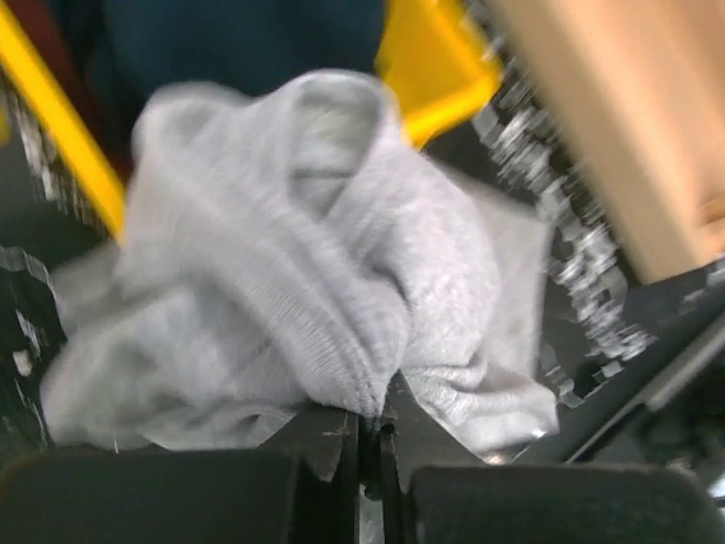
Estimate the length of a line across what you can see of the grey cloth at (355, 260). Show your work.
Actual size: about 29.9 cm
Endpoints: (85, 259), (539, 262)
Size in the image = sqrt((539 - 85)^2 + (262 - 259)^2) = 454 px
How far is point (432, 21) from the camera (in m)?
0.32
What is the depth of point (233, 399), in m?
0.12
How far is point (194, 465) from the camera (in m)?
0.03
